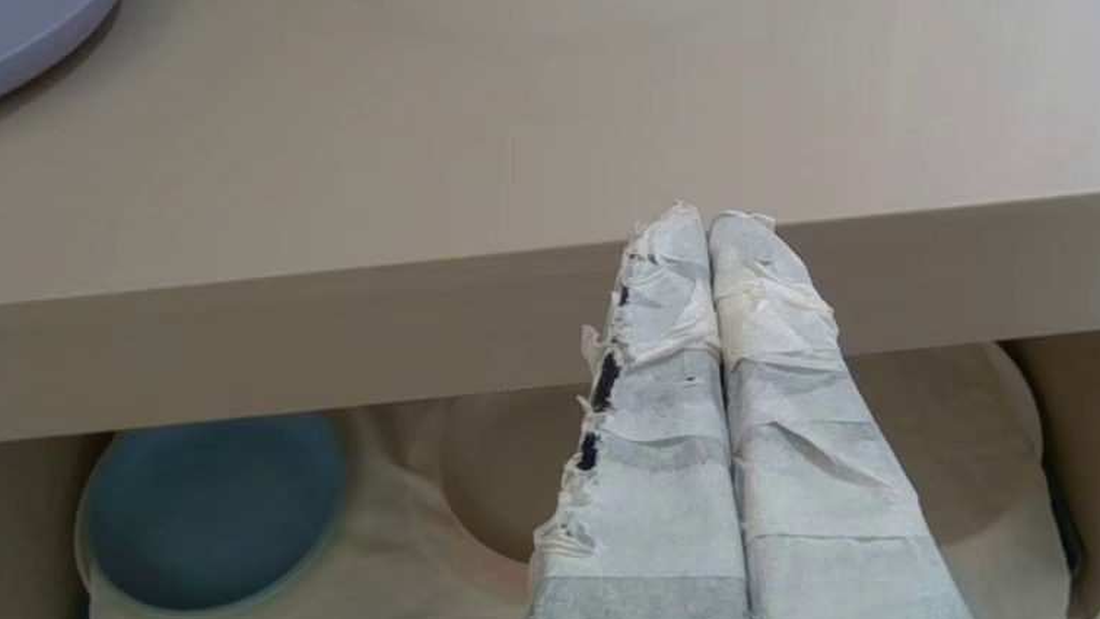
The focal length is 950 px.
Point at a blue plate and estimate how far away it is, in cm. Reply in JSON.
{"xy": [213, 495], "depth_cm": 74.2}
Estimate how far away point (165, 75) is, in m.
0.42
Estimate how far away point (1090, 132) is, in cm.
36.6
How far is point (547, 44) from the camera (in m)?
0.42
